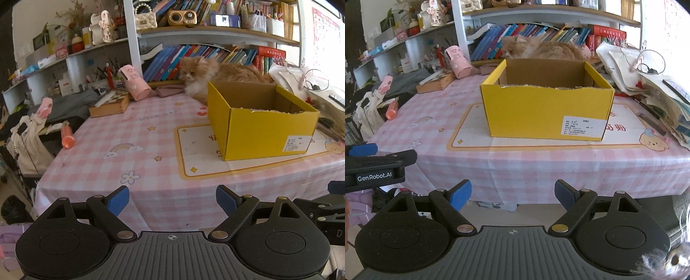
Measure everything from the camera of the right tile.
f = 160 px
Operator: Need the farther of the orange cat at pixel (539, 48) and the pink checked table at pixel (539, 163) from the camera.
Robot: The orange cat.
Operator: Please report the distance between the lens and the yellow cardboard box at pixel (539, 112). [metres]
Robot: Approx. 0.275 m.
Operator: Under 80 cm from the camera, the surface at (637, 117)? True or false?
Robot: True.
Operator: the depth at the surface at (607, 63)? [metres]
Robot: Approx. 0.492 m.
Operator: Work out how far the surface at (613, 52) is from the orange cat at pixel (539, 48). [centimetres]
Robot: Approx. 32.4 cm.
